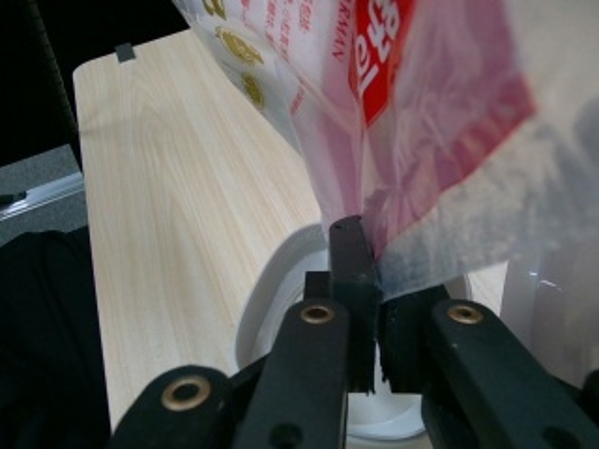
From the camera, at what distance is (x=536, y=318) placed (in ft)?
0.32

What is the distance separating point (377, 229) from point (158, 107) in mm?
397

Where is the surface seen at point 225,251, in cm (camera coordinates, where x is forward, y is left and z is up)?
(29.5, 5.2, -1.9)

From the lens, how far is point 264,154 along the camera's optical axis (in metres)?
0.36

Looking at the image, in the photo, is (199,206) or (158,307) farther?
(199,206)

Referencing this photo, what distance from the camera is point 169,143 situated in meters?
0.39

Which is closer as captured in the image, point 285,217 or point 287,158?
point 285,217

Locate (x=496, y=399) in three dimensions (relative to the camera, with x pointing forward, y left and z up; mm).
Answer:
(53, -27, -24)

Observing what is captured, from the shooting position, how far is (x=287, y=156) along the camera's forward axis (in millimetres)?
350

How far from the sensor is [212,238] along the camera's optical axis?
0.999 feet

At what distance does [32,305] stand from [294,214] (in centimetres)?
25.8

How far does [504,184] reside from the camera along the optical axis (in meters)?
0.07

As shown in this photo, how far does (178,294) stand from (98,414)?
13.7 cm

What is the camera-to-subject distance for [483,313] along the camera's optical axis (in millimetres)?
72

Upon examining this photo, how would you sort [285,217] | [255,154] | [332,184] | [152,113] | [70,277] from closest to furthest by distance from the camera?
[332,184] < [285,217] < [255,154] < [70,277] < [152,113]

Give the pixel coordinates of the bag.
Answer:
[422, 103]

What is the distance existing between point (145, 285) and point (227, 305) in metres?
0.06

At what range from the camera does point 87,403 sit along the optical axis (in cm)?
33.4
